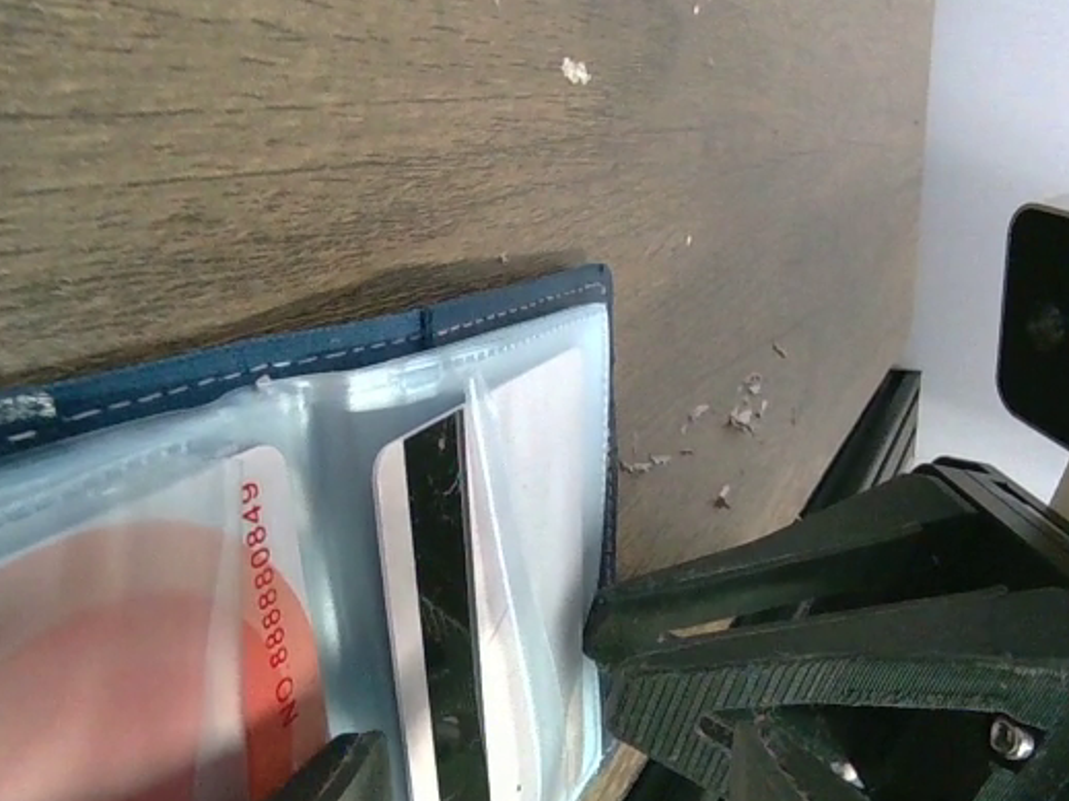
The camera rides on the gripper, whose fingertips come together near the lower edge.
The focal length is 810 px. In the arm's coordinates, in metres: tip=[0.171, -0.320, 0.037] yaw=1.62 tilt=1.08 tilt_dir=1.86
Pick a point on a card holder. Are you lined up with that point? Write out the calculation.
Card holder: at (180, 507)
Where the gripper would land if lowered straight down: (438, 741)
Gap right in the image ~ -0.033 m
Gap up in the image ~ 0.039 m
Image right, in the arm's axes = (cos(yaw), sin(yaw)) = (cos(1.62), sin(1.62)) = (-0.049, 0.999)
Image up, in the arm's axes = (-sin(yaw), cos(yaw)) = (-0.999, -0.049)
Move = gap right * image right + gap up * image up = -0.033 * (-0.049, 0.999) + 0.039 * (-0.999, -0.049) = (-0.037, -0.035) m
Goal = tip + move = (0.171, -0.320) + (-0.037, -0.035) = (0.134, -0.355) m
Length of the move = sqrt((-0.037)**2 + (-0.035)**2) = 0.051 m
Lined up (within 0.02 m)? 0.051 >= 0.02, so no
